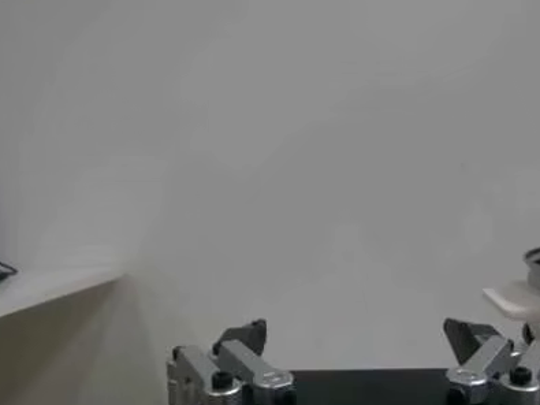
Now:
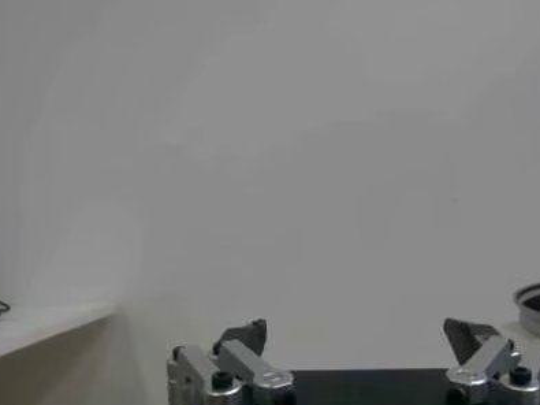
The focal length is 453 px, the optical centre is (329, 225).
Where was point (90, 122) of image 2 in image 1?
[94, 85]
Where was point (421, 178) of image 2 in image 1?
[429, 144]
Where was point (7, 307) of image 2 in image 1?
[14, 270]
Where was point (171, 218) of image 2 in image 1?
[176, 182]
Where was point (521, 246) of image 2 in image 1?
[528, 213]
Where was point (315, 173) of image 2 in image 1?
[321, 137]
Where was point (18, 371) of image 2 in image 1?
[26, 334]
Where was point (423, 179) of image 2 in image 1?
[430, 145]
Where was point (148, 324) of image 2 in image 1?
[154, 289]
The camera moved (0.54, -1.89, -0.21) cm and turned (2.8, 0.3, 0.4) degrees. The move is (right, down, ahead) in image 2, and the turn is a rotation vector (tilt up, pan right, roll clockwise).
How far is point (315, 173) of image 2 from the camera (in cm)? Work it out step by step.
Same point in image 1: (321, 137)
Lens distortion: small
With the camera's turn undone = (321, 137) rotated by (-2.8, -0.3, -0.4) degrees = (318, 160)
Shift in y = 160 - 173 = -13 px
Pixels from centre = 160 - 225 = -65 px
Depth = (focal length · move down - pixels from centre · move ahead) / shift = (453 · (-1.89) - (-65) · (-0.21)) / (-13) = (-856.17 - 13.65) / (-13) = -869.82 / (-13) = 66.9 cm
